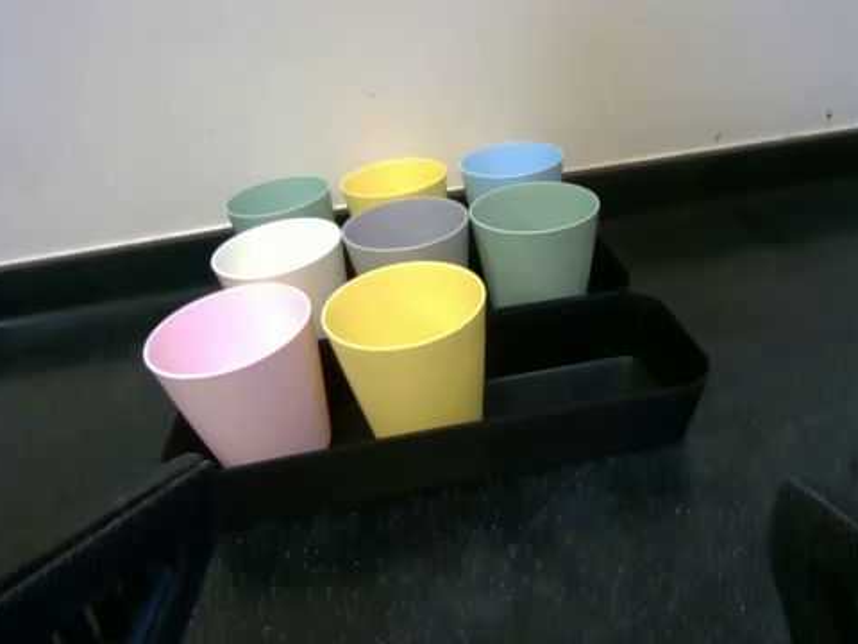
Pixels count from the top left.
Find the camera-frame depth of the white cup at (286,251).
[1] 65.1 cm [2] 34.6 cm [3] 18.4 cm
[2] 34.6 cm
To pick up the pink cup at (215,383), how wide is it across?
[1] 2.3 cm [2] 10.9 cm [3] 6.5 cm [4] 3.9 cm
[3] 6.5 cm
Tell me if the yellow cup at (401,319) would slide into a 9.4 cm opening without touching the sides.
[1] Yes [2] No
[1] Yes
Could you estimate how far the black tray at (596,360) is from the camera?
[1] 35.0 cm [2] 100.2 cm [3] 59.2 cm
[1] 35.0 cm
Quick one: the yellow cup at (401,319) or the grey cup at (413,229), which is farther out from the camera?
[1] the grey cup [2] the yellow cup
[1] the grey cup
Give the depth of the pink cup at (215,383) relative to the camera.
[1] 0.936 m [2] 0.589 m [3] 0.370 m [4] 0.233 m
[4] 0.233 m
